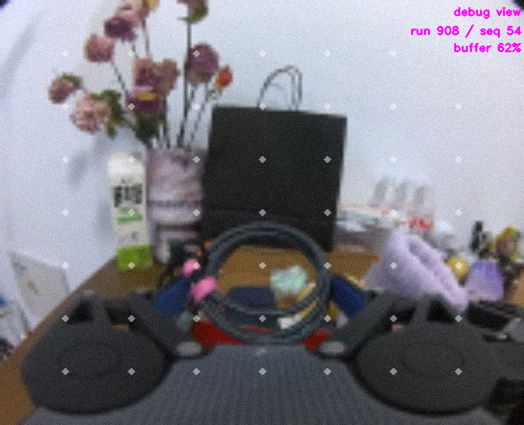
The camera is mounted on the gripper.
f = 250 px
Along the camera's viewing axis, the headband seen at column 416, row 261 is 158mm out.
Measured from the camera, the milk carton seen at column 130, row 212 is 421mm away.
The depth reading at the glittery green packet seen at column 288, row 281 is 375mm.
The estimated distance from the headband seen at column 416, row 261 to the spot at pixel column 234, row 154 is 360mm.
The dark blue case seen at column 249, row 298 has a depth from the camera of 345mm.
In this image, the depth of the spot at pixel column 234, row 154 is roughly 438mm.
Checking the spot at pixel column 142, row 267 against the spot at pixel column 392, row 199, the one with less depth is the spot at pixel column 142, row 267.
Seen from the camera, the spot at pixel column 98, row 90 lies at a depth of 494mm.
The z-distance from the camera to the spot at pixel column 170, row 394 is 40mm.
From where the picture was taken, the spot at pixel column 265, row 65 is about 486mm away.
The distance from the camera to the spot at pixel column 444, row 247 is 524mm.
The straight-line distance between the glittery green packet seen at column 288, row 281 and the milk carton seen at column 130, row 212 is 318mm.
